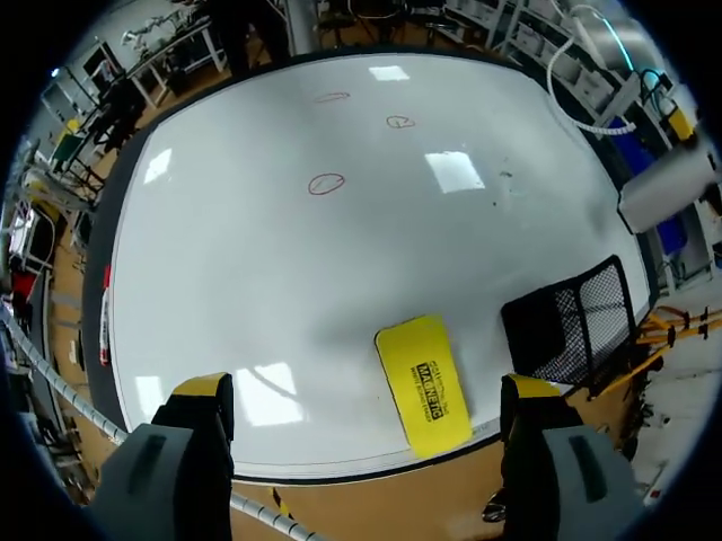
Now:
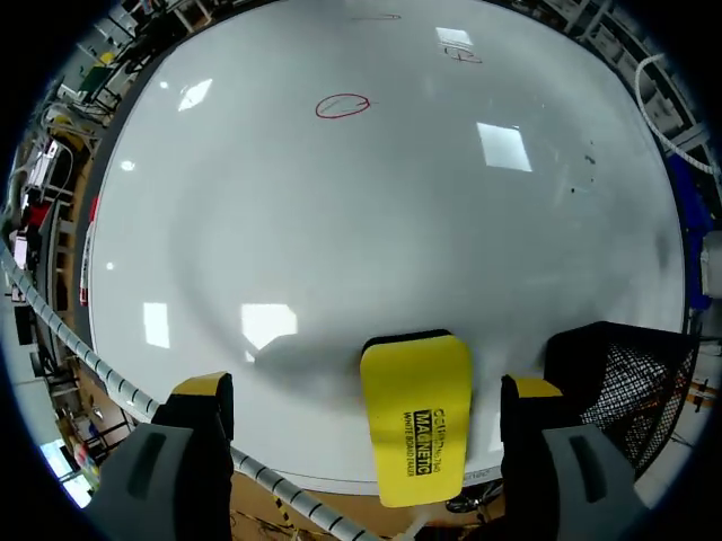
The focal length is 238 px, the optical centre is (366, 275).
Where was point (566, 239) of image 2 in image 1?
[496, 239]
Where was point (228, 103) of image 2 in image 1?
[235, 184]
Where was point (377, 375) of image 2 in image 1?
[387, 346]
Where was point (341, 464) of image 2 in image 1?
[377, 438]
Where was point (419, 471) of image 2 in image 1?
[434, 416]
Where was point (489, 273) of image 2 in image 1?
[443, 275]
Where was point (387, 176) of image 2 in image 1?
[365, 229]
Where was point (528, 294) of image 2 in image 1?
[474, 282]
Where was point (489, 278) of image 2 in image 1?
[443, 278]
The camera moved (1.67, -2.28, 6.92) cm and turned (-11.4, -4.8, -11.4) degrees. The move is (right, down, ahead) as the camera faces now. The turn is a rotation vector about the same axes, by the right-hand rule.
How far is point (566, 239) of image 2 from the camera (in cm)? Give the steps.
Same point in image 1: (496, 239)
Lens distortion: too large to triangulate
Depth by eye ~ 11.7 cm
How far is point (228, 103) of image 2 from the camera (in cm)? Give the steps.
Same point in image 1: (235, 184)
Lens distortion: too large to triangulate
Depth by eye ~ 13.7 cm
